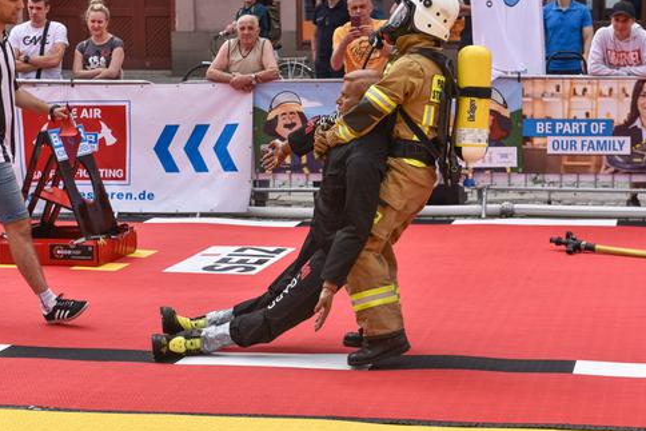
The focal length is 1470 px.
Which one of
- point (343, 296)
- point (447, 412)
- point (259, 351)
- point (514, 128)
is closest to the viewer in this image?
point (447, 412)

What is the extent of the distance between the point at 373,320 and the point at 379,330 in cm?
6

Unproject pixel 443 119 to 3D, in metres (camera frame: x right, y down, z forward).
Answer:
(0.62, -0.50, 7.59)

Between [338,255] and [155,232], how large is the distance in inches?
213

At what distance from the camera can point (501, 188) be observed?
13.0 meters

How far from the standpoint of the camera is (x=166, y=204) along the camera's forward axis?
43.7 feet

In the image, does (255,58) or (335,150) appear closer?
(335,150)

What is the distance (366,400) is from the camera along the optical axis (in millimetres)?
7033

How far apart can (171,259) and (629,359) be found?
4.47m

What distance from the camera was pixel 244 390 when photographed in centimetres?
725

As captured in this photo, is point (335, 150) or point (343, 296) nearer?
point (335, 150)

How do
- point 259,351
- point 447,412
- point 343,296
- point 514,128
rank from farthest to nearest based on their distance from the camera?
point 514,128, point 343,296, point 259,351, point 447,412

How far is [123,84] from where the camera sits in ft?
43.2

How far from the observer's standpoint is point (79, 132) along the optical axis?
438 inches

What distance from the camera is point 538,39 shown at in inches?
522

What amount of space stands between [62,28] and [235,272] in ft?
13.5

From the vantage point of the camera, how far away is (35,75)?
45.5ft

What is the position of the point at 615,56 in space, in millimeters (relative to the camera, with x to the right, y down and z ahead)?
(2646, -1435, 13295)

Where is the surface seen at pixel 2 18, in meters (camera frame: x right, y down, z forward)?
(-1.91, -1.17, 8.70)

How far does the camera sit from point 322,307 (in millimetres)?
7335

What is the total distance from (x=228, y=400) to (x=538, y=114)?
6443 millimetres

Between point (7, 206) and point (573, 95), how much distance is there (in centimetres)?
578

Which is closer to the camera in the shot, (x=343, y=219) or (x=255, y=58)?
(x=343, y=219)
